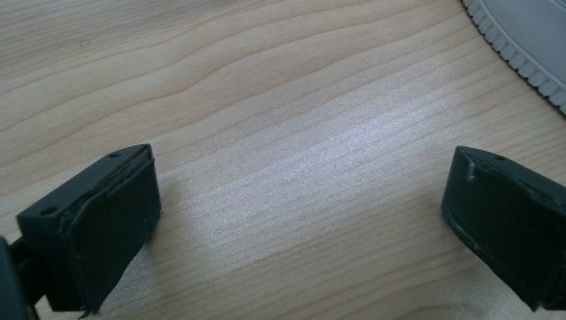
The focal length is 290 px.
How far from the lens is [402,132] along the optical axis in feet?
0.356

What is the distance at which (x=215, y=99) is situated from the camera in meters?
0.112

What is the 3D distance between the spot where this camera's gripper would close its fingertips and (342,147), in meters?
0.017

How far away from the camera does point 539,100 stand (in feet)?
0.378

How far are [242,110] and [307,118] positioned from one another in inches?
0.99

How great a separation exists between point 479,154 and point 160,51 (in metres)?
0.121

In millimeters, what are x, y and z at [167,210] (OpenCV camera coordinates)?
(-38, 16, 95)

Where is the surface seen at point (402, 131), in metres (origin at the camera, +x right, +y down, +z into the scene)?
(0.045, -0.011, 0.109)

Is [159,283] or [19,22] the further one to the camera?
[19,22]

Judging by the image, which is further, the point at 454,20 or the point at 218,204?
the point at 454,20

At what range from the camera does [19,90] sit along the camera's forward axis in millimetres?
112

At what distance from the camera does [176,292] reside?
8.6 centimetres

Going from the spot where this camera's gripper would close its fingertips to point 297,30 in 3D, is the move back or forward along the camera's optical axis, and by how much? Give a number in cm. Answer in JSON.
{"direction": "forward", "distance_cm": 1.9}

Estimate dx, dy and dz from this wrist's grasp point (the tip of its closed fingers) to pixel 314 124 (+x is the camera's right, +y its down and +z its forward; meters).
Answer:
(0.007, -0.009, 0.001)

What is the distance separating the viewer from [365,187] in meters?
0.100

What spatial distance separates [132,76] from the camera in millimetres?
115

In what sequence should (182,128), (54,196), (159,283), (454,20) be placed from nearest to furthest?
1. (54,196)
2. (159,283)
3. (182,128)
4. (454,20)

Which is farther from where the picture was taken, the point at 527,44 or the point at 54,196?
the point at 527,44

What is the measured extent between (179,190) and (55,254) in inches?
1.78

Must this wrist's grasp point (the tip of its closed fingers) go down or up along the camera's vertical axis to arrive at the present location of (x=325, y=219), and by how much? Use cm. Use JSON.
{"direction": "down", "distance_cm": 2.4}

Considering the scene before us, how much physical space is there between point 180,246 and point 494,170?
8.9 cm

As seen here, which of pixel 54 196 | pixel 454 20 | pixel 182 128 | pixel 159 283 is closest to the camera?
pixel 54 196

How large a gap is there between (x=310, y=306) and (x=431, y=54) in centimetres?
11.1

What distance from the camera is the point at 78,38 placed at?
0.123m

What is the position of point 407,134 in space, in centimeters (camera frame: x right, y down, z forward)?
(4.7, -1.0, 10.8)

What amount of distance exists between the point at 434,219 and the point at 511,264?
0.099 ft

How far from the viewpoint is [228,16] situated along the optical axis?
12.9 cm
